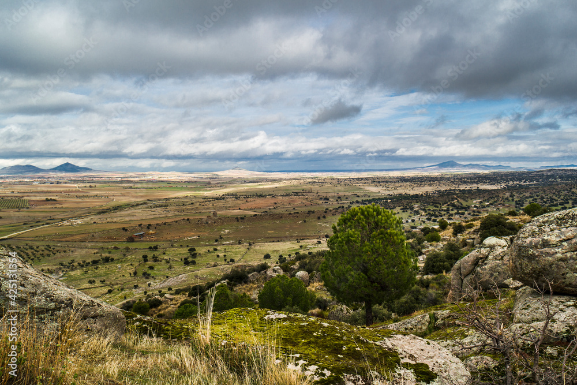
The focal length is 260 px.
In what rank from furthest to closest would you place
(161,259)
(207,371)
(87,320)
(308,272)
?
1. (161,259)
2. (308,272)
3. (87,320)
4. (207,371)

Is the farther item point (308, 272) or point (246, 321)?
point (308, 272)

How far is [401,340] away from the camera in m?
4.86

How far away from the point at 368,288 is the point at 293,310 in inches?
241

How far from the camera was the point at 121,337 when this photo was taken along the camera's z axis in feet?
18.6

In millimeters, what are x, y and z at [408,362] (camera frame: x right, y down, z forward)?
(1893, 2682, 4098)

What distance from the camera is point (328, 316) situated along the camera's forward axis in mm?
18609

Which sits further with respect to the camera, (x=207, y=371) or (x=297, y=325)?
(x=297, y=325)

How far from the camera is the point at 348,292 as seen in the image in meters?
14.9

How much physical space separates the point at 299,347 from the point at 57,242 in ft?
307

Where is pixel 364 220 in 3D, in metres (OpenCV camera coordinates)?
(4.59, 1.71, 15.66)

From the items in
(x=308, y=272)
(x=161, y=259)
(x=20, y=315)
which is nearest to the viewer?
(x=20, y=315)

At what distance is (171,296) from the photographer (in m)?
38.1

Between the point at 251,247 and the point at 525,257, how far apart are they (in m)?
67.3

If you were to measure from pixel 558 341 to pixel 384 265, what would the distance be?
32.4 ft

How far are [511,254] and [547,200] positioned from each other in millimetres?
98512

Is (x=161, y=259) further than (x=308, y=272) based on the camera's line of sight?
Yes

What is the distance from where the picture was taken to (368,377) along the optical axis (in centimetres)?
355

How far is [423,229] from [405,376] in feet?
162

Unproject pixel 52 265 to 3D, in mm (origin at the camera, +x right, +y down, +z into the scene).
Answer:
(-50349, 15615, 55219)

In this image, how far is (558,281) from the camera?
19.6 ft

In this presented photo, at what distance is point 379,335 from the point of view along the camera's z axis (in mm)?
5062

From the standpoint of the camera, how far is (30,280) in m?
4.90
